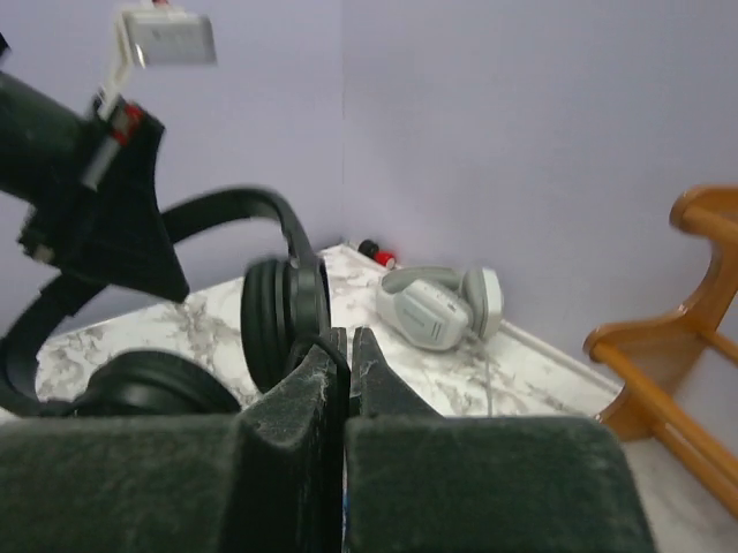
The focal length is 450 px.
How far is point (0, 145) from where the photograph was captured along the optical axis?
21.8 cm

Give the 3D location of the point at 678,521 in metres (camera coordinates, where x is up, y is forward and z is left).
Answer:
(-0.238, 0.439, -0.301)

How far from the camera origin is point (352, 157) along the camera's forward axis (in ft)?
2.97

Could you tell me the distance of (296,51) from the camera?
770 millimetres

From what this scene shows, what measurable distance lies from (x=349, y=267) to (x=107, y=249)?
0.61 meters

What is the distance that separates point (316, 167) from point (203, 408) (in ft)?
2.51

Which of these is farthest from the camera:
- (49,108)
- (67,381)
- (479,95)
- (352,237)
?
(352,237)

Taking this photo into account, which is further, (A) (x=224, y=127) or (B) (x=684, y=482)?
(A) (x=224, y=127)

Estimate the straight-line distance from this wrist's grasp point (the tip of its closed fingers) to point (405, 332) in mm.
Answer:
505

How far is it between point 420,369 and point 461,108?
38.9 cm

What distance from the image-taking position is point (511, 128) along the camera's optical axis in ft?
2.05

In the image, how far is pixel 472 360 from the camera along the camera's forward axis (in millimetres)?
643

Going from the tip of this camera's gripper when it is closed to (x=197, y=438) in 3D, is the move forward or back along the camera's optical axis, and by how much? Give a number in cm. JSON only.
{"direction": "back", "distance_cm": 11.7}

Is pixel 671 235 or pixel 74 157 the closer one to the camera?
pixel 74 157

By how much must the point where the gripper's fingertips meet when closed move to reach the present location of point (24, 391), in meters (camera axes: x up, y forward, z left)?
(-0.034, 0.067, 0.162)

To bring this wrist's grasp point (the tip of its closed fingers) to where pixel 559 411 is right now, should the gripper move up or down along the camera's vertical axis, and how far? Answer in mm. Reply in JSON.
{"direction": "down", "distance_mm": 147}

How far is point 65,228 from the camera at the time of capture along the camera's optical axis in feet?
0.80

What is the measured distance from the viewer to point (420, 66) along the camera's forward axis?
708 millimetres

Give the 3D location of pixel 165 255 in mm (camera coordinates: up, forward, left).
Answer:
(16, 287, 132)

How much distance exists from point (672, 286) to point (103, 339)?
29.53 inches

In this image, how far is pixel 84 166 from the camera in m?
0.24

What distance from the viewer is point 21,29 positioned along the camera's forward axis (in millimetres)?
529

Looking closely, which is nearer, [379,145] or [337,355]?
[337,355]

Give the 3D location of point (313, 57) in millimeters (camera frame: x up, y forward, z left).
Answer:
(394, 793, 105)

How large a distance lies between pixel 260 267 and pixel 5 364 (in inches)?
5.65

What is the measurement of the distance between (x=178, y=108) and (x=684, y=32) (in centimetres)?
64.9

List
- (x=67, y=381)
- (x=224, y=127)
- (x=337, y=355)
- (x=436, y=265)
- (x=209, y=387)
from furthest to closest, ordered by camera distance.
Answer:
(x=436, y=265), (x=224, y=127), (x=67, y=381), (x=209, y=387), (x=337, y=355)
